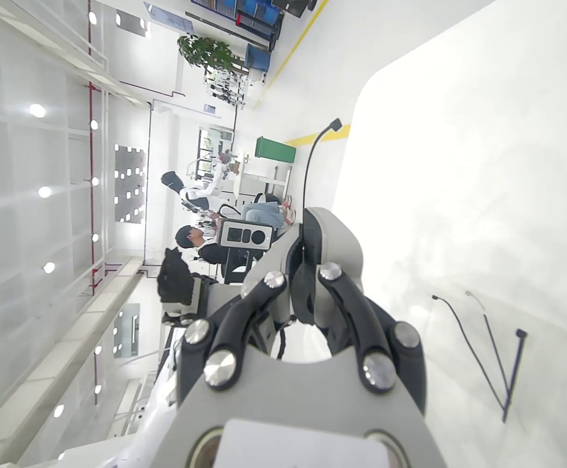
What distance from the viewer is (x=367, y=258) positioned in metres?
0.32

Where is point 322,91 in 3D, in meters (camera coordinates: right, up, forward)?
(0.400, 1.430, 1.963)

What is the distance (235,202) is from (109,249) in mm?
4808

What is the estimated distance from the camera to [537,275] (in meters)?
0.14

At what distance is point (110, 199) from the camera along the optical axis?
18.485ft

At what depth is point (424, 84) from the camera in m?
0.24

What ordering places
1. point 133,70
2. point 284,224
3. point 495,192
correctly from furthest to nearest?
point 133,70
point 284,224
point 495,192

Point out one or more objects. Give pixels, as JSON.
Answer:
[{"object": "thin black zip tie", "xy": [336, 125]}]

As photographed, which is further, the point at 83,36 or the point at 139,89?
the point at 139,89

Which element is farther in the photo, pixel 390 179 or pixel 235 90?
pixel 235 90

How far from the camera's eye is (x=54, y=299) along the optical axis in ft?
14.41

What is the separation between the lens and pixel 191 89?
17.429ft

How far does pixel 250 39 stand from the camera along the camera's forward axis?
12.618 ft

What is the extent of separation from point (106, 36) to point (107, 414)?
808.6 cm

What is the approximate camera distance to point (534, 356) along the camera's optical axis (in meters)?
0.14

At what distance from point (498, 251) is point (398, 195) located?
0.13m

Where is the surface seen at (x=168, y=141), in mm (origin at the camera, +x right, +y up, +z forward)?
(-3031, 2486, 5675)

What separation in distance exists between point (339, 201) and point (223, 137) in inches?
245.31
